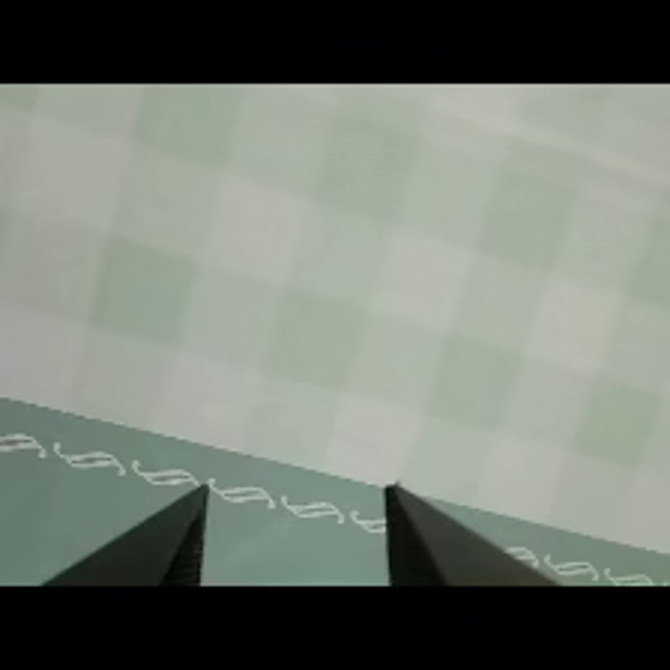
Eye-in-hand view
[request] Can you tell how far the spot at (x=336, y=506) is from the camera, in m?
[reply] From the viewpoint of this photo, the spot at (x=336, y=506) is 0.33 m away.
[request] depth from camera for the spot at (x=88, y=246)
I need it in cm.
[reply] The distance between the lens and the spot at (x=88, y=246) is 29 cm.
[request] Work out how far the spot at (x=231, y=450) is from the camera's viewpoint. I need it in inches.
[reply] The camera sees the spot at (x=231, y=450) at a depth of 13 in.
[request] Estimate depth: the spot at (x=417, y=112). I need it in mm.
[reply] The estimated depth of the spot at (x=417, y=112) from the camera is 303 mm.
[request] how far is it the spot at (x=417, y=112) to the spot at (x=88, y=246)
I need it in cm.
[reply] The estimated distance from the spot at (x=88, y=246) to the spot at (x=417, y=112) is 16 cm.
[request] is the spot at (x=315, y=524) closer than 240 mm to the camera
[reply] No
